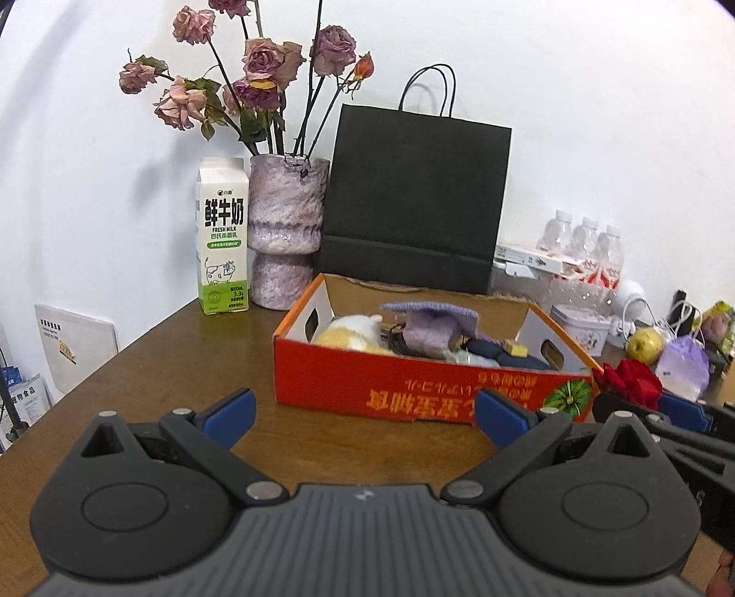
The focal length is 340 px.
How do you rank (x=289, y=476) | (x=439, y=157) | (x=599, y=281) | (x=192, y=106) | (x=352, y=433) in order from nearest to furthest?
(x=289, y=476), (x=352, y=433), (x=192, y=106), (x=439, y=157), (x=599, y=281)

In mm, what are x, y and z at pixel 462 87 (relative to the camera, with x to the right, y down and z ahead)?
(172, -387, 501)

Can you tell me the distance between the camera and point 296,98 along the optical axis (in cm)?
52.7

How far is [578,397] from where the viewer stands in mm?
288

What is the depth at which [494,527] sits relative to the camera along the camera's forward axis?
0.048m

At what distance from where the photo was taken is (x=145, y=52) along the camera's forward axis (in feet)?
1.586

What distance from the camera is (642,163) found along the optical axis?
0.495 meters

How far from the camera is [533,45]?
449 mm

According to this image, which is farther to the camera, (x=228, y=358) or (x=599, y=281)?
(x=599, y=281)

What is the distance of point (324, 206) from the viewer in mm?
508

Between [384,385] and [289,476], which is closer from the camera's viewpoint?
[289,476]

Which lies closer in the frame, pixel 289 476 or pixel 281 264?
pixel 289 476

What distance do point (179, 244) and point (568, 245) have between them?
76.2cm

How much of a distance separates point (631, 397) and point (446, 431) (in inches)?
7.48

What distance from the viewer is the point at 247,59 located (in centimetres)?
32.2

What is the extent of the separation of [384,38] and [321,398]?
0.597 m

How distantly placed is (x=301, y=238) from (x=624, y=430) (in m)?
0.471

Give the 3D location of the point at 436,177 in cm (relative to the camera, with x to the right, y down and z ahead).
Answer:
(9.9, -18.3, 45.5)

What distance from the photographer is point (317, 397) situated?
0.304 m

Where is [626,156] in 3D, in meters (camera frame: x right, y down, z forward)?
(0.532, -0.305, 0.498)

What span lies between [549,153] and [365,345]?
0.506 metres

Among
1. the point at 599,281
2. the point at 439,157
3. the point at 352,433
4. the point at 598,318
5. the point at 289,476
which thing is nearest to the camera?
the point at 289,476

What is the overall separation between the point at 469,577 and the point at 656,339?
632mm
